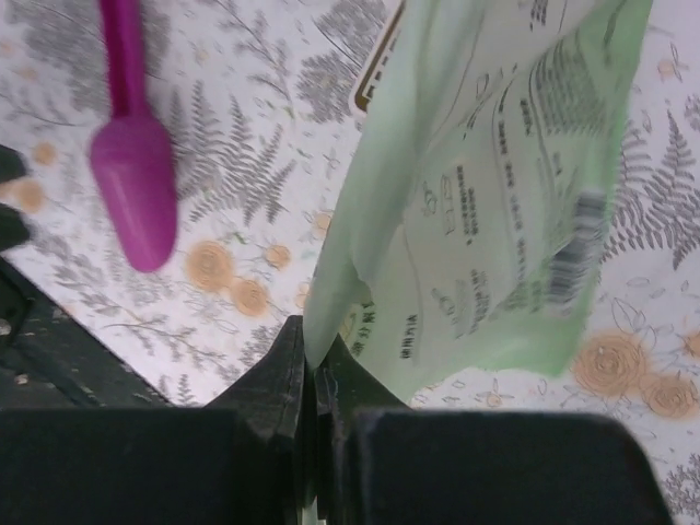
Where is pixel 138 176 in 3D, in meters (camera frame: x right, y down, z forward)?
(-0.152, -0.061, 0.328)

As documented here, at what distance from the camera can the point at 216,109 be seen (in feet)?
1.140

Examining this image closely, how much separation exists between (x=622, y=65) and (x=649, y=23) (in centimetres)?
2.8

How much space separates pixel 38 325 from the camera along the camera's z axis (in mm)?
391

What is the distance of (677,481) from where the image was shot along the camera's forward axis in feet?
1.059

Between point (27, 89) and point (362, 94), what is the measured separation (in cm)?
28.0

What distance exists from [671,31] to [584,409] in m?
0.242

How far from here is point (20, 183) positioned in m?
0.381

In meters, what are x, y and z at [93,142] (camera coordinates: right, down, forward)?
(-0.183, -0.086, 0.324)

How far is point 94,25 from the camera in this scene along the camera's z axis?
35.6cm

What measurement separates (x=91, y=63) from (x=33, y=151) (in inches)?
3.53

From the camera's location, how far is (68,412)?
0.032 meters

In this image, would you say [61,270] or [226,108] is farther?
[61,270]

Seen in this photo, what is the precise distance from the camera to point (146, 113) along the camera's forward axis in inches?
13.53

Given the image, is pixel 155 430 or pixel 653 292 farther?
pixel 653 292

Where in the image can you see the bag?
[491,196]

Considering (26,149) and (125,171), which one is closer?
(125,171)

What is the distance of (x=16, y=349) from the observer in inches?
15.48
